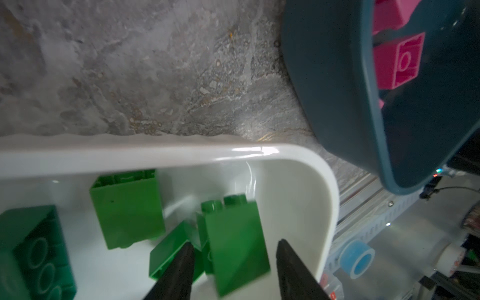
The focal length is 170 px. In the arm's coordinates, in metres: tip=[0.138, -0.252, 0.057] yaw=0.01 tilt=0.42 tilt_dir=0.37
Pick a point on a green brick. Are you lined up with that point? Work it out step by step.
Green brick: at (234, 228)
Going straight down, the gripper lands at: (233, 252)
Error right in the image ≈ 0.001 m
Error up in the image ≈ 0.014 m
Image right, in the arm's axes = (cos(yaw), sin(yaw)) = (cos(0.01), sin(0.01)) = (1.000, 0.010)
Image up, in the arm's axes = (-sin(yaw), cos(yaw)) = (-0.010, 1.000)
Move = error right × image right + error up × image up = 0.001 × (1.000, 0.010) + 0.014 × (-0.010, 1.000) = (0.001, 0.014) m
Goal = tip + move = (0.138, -0.252) + (0.001, 0.014) = (0.139, -0.238) m
Length of the move = √(0.001² + 0.014²) = 0.014 m
Lined up (within 0.02 m)? 0.014 < 0.02, so yes
